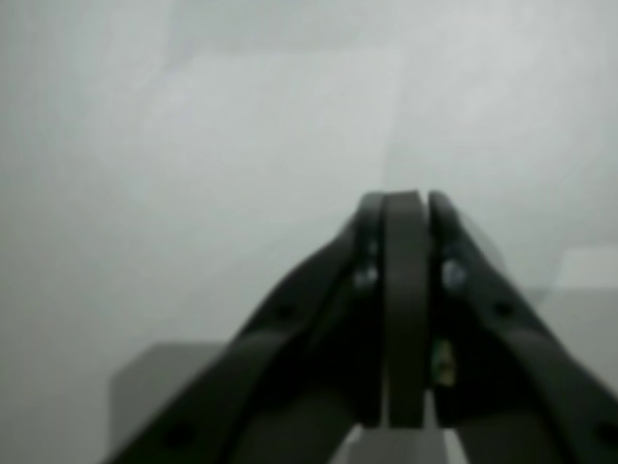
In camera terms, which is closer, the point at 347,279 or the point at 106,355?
the point at 347,279

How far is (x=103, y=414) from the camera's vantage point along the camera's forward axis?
0.124 m

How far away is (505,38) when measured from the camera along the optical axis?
10.7 centimetres

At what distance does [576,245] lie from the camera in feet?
0.346

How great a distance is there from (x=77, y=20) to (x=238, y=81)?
3.5 centimetres

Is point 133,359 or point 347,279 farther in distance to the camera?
point 133,359

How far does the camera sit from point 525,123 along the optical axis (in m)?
0.107

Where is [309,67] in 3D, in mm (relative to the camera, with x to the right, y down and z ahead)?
(0, -34, 114)

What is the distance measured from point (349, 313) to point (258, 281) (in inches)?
1.36

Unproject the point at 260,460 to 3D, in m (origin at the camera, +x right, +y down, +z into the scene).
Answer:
(-0.006, 0.028, 0.068)

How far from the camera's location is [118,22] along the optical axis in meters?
0.120

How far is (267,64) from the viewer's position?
0.377 ft

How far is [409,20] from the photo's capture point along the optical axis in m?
0.110

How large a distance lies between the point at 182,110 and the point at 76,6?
30 mm

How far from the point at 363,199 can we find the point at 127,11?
0.202ft

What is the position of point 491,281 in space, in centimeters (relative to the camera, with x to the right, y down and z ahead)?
(2.9, 0.8, 8.4)

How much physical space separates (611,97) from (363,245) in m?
0.061

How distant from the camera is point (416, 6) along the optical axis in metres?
0.109

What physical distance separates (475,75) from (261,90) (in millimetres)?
44

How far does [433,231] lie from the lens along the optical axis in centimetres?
9.5
